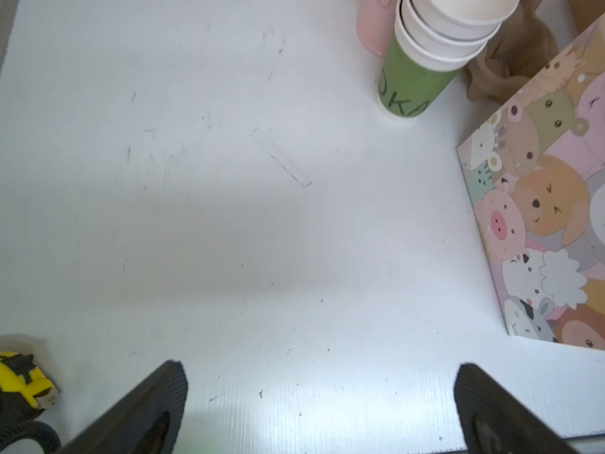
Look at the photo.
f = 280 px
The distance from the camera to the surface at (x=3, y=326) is 27.8cm.
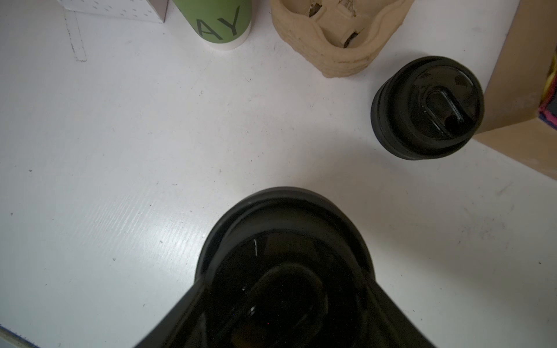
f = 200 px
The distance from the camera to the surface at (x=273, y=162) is 20.7cm.
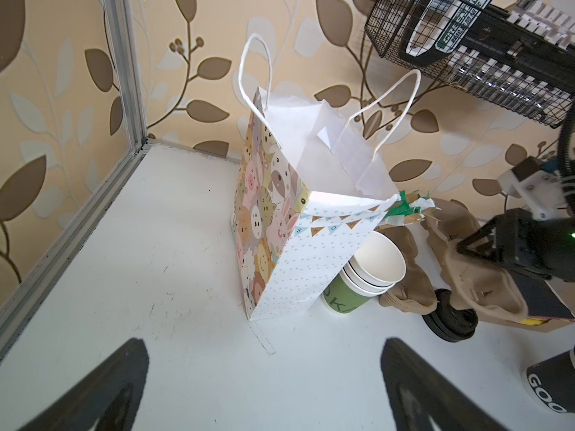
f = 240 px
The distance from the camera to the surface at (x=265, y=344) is 37.9cm.
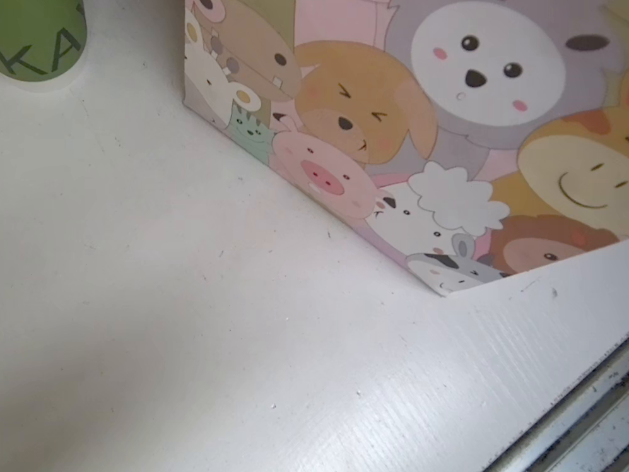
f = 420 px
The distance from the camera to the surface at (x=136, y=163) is 25.7cm.
